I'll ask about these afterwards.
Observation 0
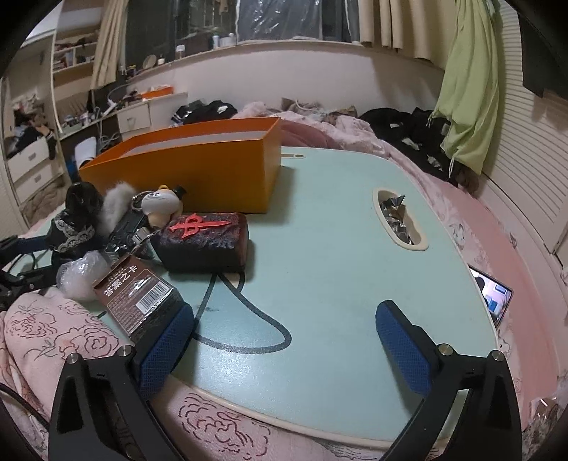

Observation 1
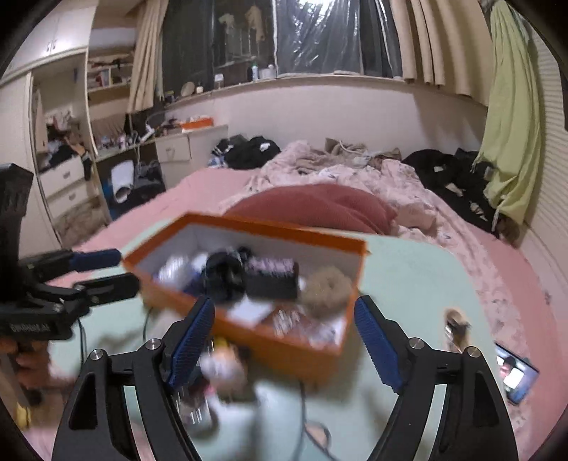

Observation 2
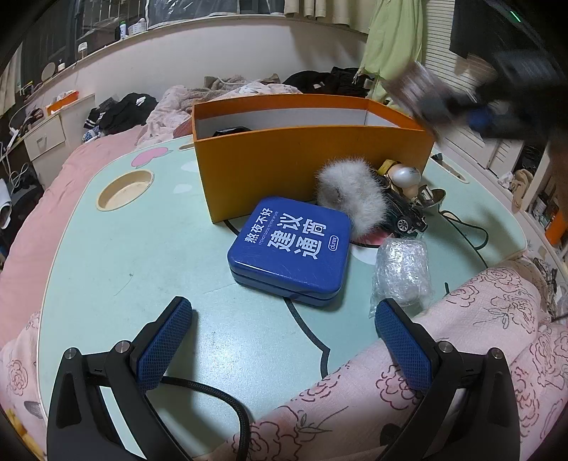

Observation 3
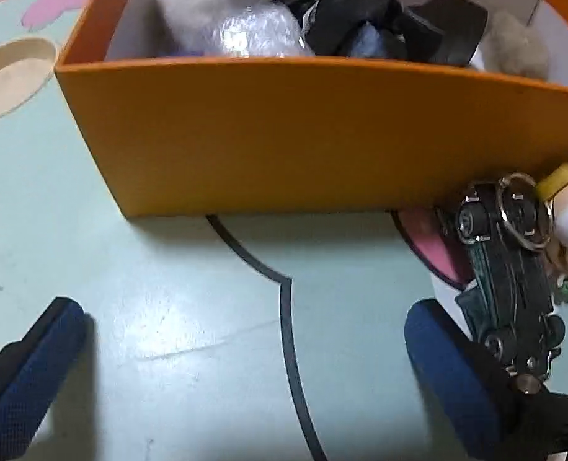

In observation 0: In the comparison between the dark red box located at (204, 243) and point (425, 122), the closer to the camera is the dark red box located at (204, 243).
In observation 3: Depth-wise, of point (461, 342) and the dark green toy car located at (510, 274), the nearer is point (461, 342).
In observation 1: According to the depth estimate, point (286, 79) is one thousand one hundred forty-three millimetres from the camera.
